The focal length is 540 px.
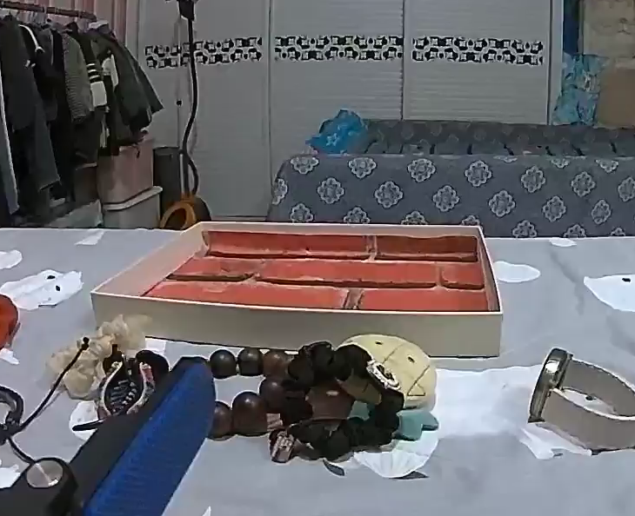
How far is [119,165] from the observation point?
115.40 inches

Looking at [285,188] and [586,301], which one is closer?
[586,301]

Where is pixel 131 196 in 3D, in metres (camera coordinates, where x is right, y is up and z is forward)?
(-1.141, 0.347, 3.123)

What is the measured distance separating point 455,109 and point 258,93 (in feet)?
4.53

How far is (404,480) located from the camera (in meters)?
0.25

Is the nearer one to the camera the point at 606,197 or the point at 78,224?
the point at 606,197

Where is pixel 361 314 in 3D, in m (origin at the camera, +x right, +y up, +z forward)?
(0.030, -0.040, 0.378)

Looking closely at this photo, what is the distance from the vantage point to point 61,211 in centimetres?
242.9

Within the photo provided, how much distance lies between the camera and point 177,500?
243 millimetres

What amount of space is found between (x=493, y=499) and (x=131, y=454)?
203 millimetres

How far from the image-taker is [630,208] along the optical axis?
156.8cm

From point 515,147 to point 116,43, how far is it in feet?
7.53

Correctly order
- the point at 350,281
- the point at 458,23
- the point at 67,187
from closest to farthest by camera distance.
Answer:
1. the point at 350,281
2. the point at 67,187
3. the point at 458,23

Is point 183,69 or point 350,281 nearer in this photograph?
point 350,281

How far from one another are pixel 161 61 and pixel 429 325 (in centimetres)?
381.2

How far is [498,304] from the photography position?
0.38 m

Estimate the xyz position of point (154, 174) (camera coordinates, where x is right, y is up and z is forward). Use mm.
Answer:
(-1109, 535, 3468)

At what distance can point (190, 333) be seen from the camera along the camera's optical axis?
416 mm

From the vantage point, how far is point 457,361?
36.7 cm

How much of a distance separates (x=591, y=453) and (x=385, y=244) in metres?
0.39

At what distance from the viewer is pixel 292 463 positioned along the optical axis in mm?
273

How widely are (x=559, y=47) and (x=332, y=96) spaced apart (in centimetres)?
163.3

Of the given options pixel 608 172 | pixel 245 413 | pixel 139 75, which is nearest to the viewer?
pixel 245 413
